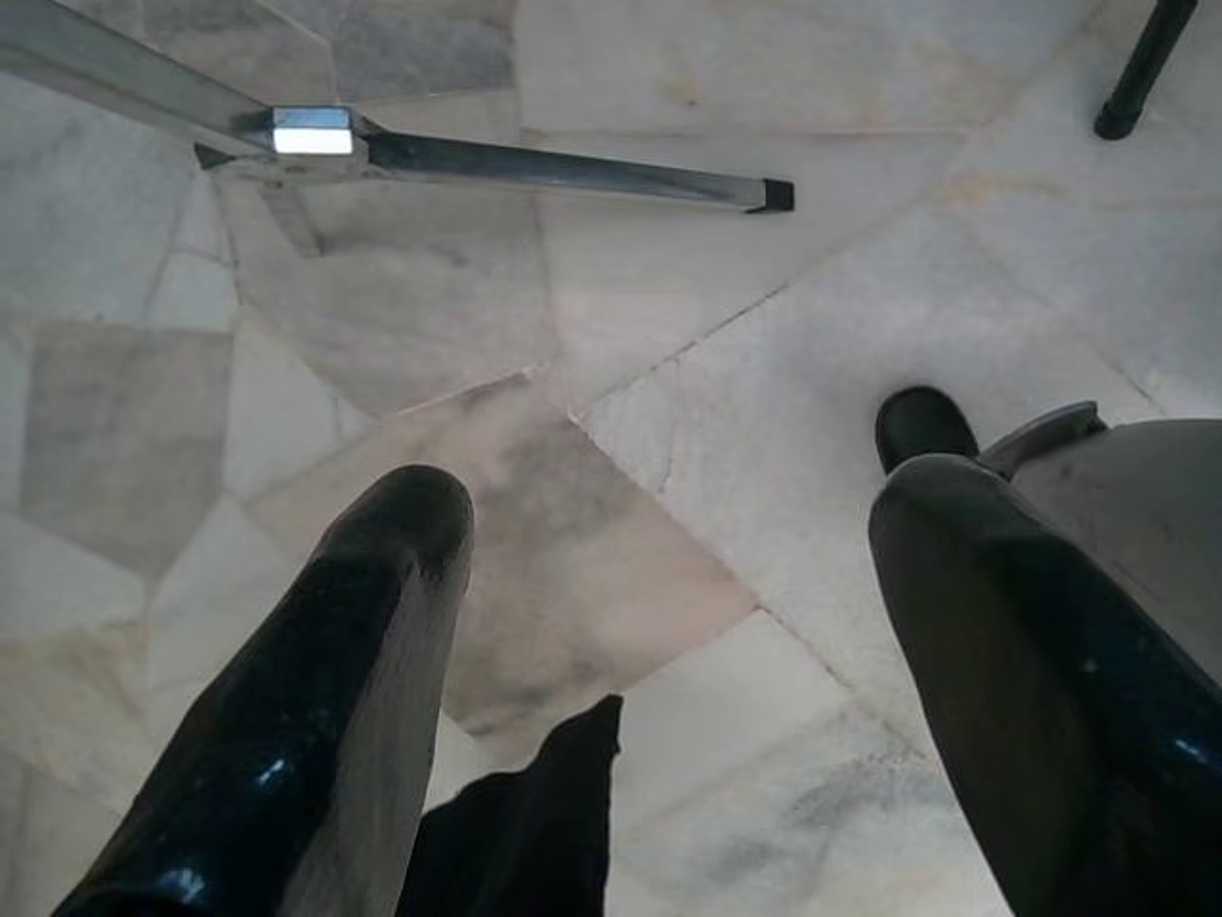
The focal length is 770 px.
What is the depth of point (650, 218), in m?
0.619
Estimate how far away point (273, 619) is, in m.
0.065
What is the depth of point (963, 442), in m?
0.568
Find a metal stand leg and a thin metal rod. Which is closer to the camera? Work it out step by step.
Metal stand leg: pixel (1117, 119), depth: about 52.7 cm
Thin metal rod: pixel (58, 48), depth: about 25.1 cm
Depths: 25.1 < 52.7
Closer to the camera: thin metal rod
